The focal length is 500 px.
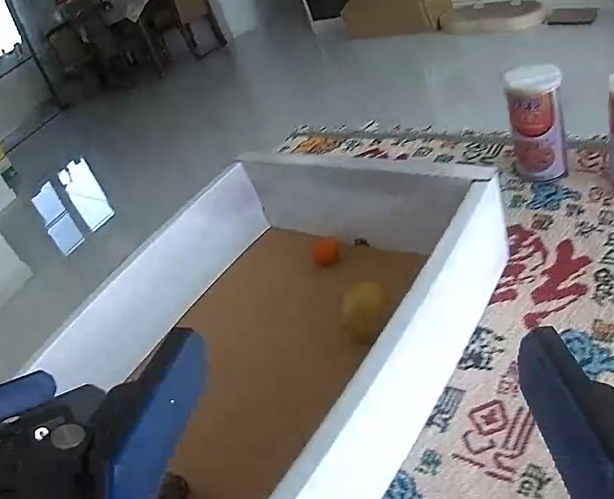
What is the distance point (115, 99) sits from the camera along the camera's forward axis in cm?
409.6

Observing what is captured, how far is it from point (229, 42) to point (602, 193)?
4.210m

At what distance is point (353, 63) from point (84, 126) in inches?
94.10

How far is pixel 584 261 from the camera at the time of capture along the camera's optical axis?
39.6cm

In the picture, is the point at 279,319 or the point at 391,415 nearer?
the point at 391,415

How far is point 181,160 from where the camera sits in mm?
2399

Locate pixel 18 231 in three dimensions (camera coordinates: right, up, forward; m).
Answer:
(-1.696, 0.070, 2.554)

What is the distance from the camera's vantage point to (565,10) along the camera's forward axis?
2228mm

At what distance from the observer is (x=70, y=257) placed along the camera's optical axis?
6.766ft

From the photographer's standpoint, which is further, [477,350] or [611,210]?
[611,210]

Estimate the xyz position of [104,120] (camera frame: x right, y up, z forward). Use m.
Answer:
(-1.655, 0.993, 3.660)

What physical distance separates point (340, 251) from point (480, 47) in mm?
2144

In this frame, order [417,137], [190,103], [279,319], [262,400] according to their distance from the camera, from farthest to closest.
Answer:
1. [190,103]
2. [417,137]
3. [279,319]
4. [262,400]

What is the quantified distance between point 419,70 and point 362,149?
1789 mm

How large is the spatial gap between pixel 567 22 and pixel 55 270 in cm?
277.7

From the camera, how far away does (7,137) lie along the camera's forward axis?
4.369 meters

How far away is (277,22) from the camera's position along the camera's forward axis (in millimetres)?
4118

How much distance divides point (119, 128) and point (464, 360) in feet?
11.174

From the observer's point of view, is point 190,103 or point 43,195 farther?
point 190,103

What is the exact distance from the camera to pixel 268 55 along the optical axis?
3.349m

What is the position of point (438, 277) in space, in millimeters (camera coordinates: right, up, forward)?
(86, -19, 320)

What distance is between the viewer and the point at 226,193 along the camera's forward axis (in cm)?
56.5

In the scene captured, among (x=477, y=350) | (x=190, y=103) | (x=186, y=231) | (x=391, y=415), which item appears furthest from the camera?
(x=190, y=103)
